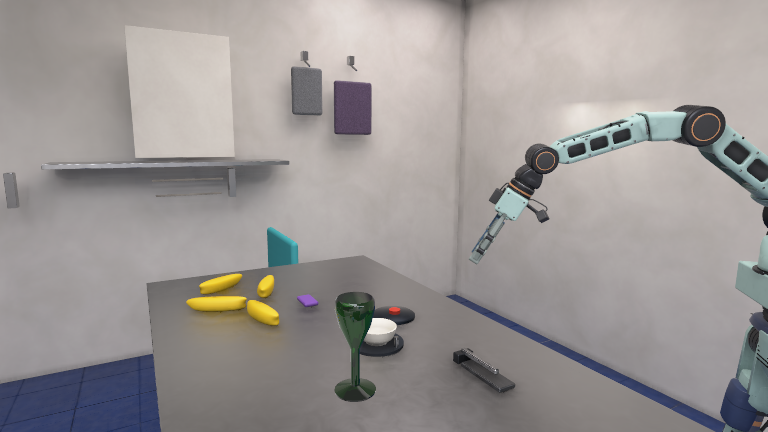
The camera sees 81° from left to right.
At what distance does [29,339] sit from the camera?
2.642 metres

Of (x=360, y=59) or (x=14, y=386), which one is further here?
(x=360, y=59)

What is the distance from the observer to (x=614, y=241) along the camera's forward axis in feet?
8.994

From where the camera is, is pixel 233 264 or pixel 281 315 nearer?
pixel 281 315

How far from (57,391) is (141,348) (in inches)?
19.61

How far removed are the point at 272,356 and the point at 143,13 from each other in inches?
96.93

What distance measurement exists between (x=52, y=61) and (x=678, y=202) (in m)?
3.516

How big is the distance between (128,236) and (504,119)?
276.1 cm

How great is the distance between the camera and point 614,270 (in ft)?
9.041

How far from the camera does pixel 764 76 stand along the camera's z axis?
2036mm

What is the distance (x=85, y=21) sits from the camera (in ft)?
8.362

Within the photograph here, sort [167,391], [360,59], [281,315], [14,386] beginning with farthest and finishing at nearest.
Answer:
[360,59] > [14,386] > [281,315] > [167,391]

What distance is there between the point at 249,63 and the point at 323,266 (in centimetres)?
171.9

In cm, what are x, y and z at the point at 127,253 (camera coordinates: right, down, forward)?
(-161.4, 23.6, 282.4)

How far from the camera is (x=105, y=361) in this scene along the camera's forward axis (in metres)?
2.853

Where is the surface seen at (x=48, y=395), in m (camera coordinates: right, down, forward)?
(-1.862, 0.996, 2.491)

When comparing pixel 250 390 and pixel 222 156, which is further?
pixel 222 156

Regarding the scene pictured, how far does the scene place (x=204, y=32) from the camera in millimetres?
2850

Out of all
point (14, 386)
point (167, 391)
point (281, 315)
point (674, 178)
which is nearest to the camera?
point (167, 391)

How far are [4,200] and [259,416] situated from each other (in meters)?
2.484

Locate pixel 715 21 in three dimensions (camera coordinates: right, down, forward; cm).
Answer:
(161.7, -94.9, 218.9)

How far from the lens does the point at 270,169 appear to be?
3.180 meters

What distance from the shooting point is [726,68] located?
2163mm
